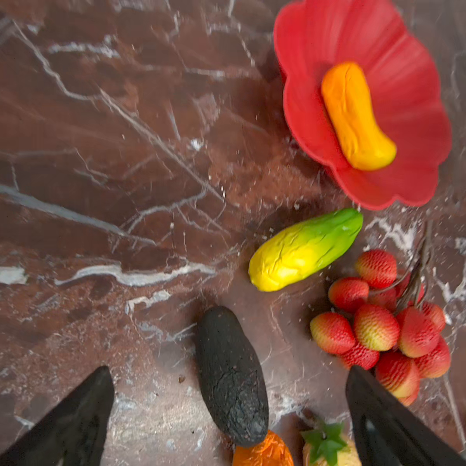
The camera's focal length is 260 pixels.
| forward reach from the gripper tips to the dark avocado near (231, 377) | 2.4 inches |
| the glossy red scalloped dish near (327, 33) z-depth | 12.4 inches |
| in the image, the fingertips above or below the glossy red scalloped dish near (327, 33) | Below |
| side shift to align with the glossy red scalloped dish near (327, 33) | Right by 4.9 inches |
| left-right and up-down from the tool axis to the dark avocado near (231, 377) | Right by 0.1 inches, down by 3.3 inches |
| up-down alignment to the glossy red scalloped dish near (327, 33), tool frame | Up by 5.8 inches |
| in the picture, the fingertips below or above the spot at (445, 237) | Below |
